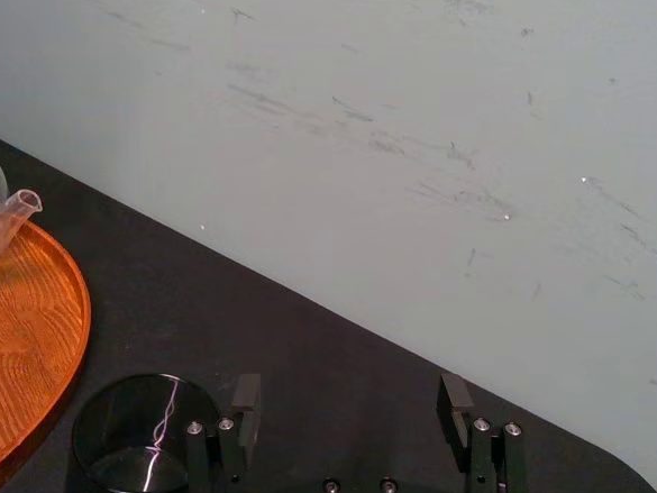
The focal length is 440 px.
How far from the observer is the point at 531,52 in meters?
0.329

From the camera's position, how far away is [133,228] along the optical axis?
440 millimetres

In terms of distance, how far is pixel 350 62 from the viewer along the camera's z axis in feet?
1.215

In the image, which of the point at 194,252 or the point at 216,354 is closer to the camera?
the point at 216,354

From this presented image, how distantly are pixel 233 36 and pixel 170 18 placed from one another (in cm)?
6.5

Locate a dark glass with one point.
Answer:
(142, 434)

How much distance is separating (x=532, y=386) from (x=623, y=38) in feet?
0.972

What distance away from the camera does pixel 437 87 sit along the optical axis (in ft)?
1.169

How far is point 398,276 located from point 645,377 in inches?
9.10

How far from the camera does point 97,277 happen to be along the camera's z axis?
0.360 m

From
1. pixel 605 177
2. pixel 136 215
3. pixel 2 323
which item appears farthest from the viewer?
pixel 136 215

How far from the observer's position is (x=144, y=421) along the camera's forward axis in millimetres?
235

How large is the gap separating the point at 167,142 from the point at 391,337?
0.297 m

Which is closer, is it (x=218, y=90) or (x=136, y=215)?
(x=218, y=90)

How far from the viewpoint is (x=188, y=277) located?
1.314 feet

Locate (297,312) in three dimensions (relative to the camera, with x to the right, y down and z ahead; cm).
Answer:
(-2.9, 6.2, 41.0)

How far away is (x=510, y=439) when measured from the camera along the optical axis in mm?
146

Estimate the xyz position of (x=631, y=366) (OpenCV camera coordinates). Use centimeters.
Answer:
(26.5, 10.5, 37.7)
